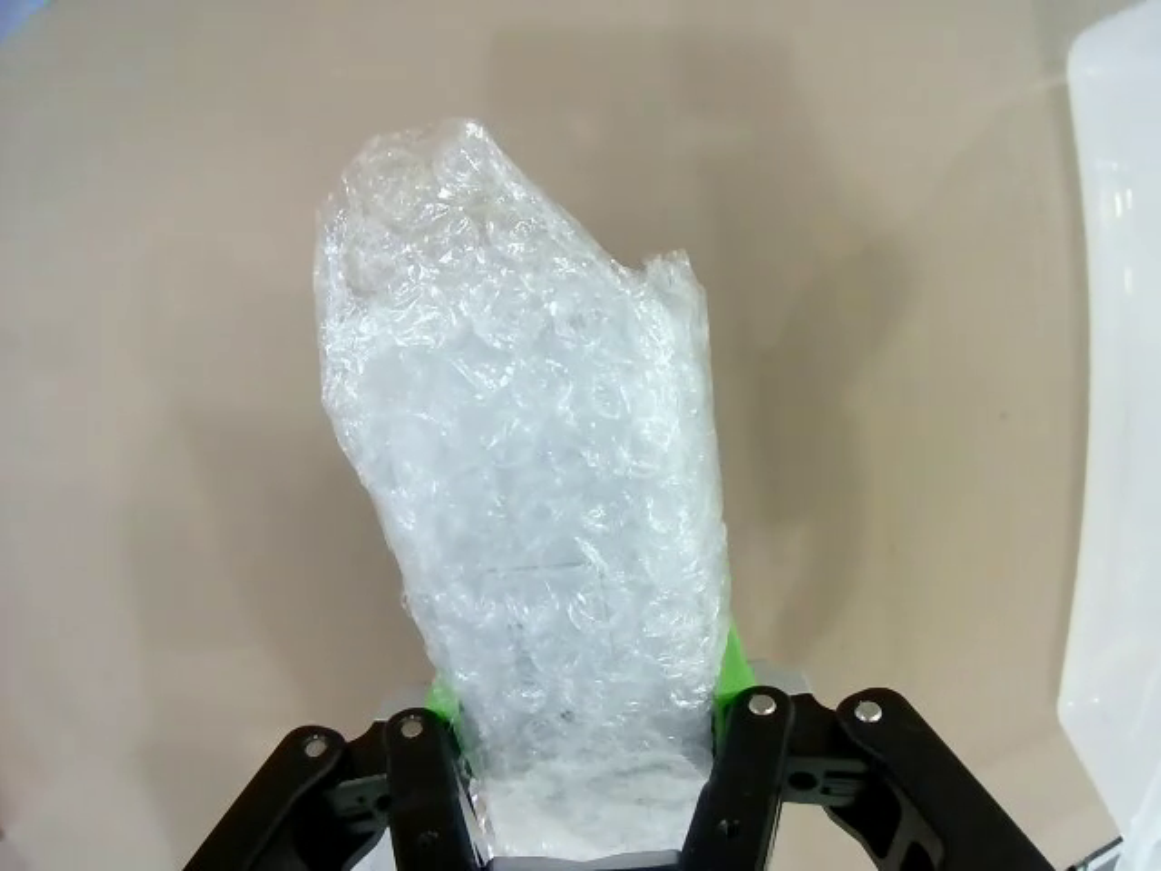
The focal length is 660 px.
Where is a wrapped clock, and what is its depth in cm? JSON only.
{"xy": [526, 470], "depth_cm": 10.5}
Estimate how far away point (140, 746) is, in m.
0.219
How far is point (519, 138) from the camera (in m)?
0.155
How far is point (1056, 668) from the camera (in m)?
0.229
